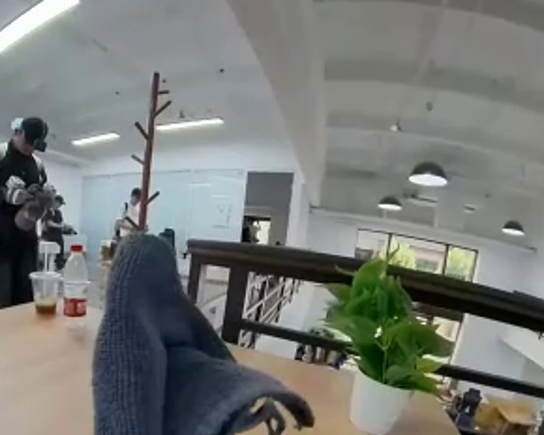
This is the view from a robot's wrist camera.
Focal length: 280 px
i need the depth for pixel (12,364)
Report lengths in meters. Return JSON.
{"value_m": 0.31}
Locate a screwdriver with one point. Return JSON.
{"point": null}
